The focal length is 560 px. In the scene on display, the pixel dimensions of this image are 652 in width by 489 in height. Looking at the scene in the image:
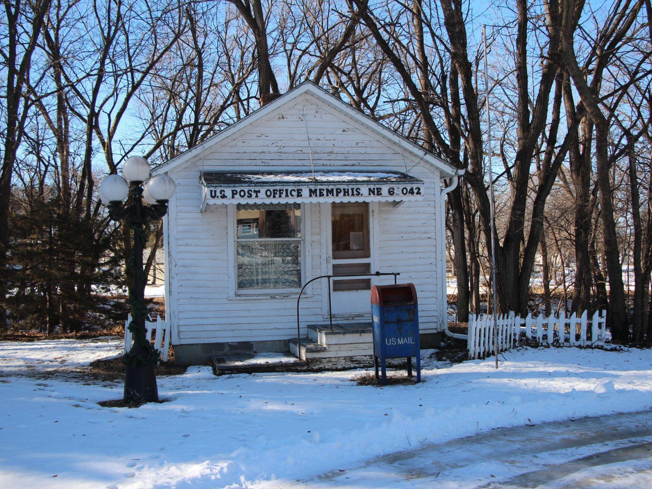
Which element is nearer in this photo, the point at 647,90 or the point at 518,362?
the point at 518,362

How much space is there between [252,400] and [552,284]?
3184 centimetres

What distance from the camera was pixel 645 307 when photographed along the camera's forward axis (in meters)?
14.0

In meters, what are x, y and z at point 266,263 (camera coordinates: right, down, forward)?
(-1.15, 0.36, 10.78)

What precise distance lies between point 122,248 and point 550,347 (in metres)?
11.4

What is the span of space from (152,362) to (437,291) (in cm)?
616

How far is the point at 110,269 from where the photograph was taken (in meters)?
15.3

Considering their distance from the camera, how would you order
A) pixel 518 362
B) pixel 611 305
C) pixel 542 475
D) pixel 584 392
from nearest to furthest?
pixel 542 475
pixel 584 392
pixel 518 362
pixel 611 305

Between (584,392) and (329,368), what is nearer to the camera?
(584,392)

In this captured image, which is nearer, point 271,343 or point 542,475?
point 542,475

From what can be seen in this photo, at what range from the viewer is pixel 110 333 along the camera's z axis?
15.7 m

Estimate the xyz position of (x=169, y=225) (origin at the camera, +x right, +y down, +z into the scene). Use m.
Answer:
(-2.91, -0.36, 10.37)

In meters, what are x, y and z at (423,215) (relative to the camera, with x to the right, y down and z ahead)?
(1.95, -0.58, 11.28)

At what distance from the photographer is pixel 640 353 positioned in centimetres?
1079

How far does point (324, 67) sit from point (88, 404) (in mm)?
14315

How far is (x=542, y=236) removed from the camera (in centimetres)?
1973

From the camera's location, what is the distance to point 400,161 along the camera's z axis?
11.3 m

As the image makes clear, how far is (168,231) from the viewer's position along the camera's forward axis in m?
10.3

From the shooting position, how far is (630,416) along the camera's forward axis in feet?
22.4

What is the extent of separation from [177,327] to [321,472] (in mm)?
6056

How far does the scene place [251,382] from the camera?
28.3ft

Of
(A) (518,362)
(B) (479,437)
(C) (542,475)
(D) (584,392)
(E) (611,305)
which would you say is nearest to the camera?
(C) (542,475)

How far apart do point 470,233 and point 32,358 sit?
1377 cm
